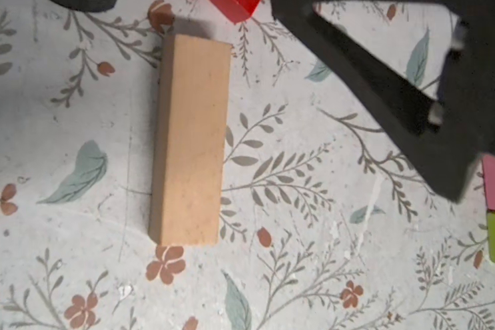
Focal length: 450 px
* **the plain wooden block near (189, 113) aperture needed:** 2.7 centimeters
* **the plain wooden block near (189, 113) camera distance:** 16.8 centimeters
